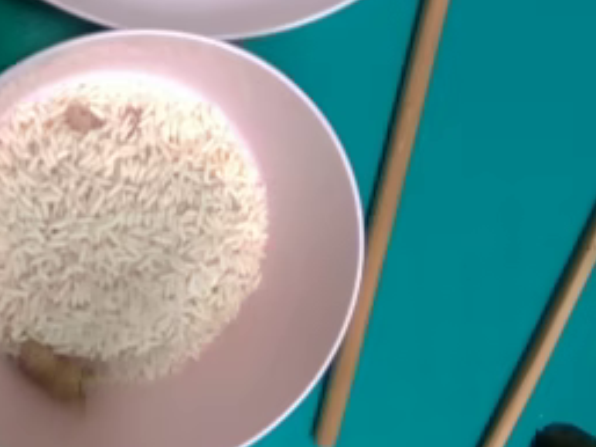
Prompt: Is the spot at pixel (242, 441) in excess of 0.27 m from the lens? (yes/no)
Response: no

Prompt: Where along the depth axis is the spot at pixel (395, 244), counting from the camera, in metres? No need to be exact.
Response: about 0.27 m

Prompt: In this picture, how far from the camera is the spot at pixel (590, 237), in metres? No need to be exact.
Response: about 0.30 m

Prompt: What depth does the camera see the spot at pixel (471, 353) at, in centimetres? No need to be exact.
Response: about 29 cm

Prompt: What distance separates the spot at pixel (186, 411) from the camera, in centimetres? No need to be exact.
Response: about 22 cm

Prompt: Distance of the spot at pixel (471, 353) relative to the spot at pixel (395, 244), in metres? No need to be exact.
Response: about 0.06 m

